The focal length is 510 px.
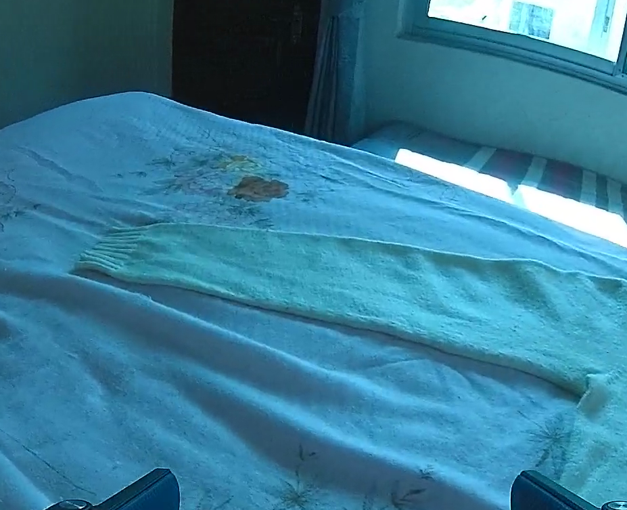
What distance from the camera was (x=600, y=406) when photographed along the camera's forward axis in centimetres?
26.3

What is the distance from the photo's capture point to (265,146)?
2.008 ft

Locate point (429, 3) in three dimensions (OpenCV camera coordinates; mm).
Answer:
(441, -1046, 1863)

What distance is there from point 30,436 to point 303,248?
0.241 metres

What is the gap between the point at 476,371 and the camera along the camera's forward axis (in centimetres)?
29.1

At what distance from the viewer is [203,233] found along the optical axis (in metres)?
0.403

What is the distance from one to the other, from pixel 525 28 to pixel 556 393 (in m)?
1.909

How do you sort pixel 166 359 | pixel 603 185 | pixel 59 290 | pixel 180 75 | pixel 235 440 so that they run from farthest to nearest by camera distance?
pixel 180 75 > pixel 603 185 > pixel 59 290 > pixel 166 359 > pixel 235 440

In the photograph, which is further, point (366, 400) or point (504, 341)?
point (504, 341)

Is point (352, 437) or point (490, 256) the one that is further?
point (490, 256)

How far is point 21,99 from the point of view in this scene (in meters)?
1.866

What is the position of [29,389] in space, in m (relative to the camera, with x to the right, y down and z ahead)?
(-0.162, 0.068, 0.248)

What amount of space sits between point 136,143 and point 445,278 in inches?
16.15

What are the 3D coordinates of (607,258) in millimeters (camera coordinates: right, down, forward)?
(285, -8, 441)

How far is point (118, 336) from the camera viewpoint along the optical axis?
29.3 centimetres

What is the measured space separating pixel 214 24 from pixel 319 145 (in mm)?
1937

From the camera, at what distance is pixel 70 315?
12.04 inches

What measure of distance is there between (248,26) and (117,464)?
2.262 metres

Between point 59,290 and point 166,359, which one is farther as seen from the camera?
point 59,290

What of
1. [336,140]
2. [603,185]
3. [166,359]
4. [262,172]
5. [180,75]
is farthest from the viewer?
[180,75]

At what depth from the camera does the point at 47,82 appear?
76.44 inches

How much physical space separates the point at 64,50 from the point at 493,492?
237.1 centimetres

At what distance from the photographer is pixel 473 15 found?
1839 mm
